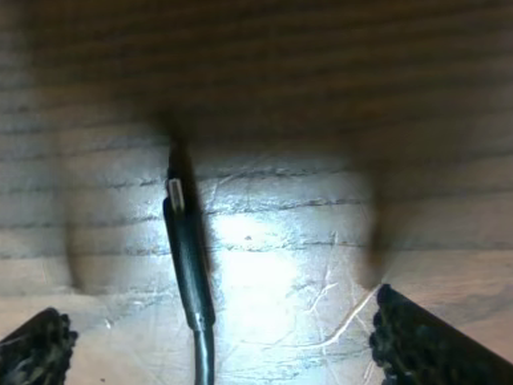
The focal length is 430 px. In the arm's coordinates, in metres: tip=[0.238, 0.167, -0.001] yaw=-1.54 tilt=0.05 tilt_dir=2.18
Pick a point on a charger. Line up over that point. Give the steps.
Charger: at (188, 263)
Where the gripper would land: (208, 312)
Error right in the image ≈ -0.005 m
Error up in the image ≈ 0.014 m
Image right, in the arm's axes = (cos(yaw), sin(yaw)) = (cos(-1.54), sin(-1.54)) = (0.031, -1.000)
Image up, in the arm's axes = (-sin(yaw), cos(yaw)) = (1.000, 0.031)
Move = error right * image right + error up * image up = -0.005 * (0.031, -1.000) + 0.014 * (1.000, 0.031) = (0.014, 0.005) m
New position = tip + move = (0.238, 0.167) + (0.014, 0.005) = (0.252, 0.172) m
Distance to move = sqrt(0.014^2 + 0.005^2) = 0.015 m
Lined up to begin with (within 0.02 m)? 0.015 < 0.02, so yes
